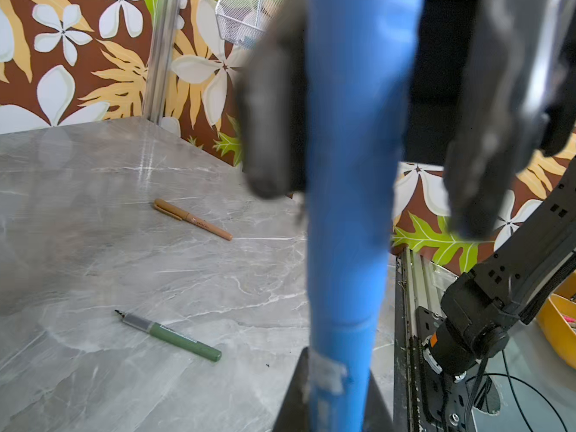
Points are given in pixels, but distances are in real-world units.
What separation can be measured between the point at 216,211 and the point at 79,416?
0.33 m

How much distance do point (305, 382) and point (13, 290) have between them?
385mm

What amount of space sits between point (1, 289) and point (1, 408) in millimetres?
120

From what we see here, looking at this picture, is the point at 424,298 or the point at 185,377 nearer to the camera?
the point at 185,377

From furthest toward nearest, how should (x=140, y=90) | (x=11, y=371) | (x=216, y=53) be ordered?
(x=140, y=90)
(x=216, y=53)
(x=11, y=371)

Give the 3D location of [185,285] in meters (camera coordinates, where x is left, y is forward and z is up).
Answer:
(0.131, 0.412, -0.085)

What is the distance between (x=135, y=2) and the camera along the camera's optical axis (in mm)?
621

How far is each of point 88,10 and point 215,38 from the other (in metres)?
0.23

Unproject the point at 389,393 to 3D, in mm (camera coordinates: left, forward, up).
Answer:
(-137, 381, -220)

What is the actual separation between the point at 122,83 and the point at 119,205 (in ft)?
1.12

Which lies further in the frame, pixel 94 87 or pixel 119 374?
pixel 94 87

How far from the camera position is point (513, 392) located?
440 mm

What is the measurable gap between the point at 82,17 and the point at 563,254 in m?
0.81

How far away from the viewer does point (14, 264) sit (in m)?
0.36

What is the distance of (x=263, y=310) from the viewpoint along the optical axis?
41.9 centimetres

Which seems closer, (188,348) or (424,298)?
(188,348)

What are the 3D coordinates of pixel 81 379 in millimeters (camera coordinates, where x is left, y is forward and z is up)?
(182, 297, -136)

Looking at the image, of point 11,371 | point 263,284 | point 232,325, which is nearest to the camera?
point 11,371

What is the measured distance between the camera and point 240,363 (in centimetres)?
35.2

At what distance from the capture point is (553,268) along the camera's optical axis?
306mm

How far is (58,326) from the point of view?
0.33 m

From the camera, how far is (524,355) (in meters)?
0.52

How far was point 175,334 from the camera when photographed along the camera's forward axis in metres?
0.34
